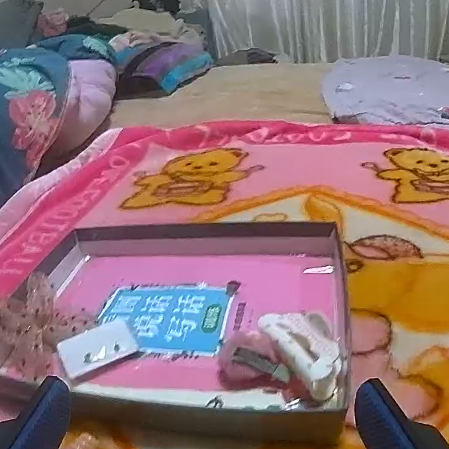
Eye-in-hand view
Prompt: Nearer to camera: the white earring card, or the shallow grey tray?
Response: shallow grey tray

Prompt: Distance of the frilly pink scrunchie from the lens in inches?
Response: 13.8

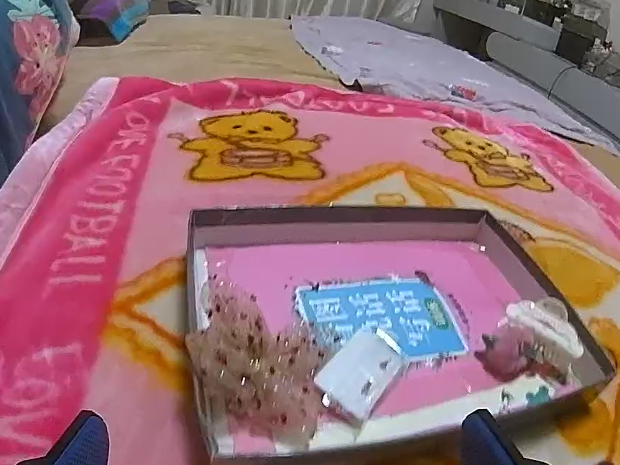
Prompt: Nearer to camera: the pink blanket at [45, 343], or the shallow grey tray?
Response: pink blanket

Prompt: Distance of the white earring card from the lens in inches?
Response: 11.0

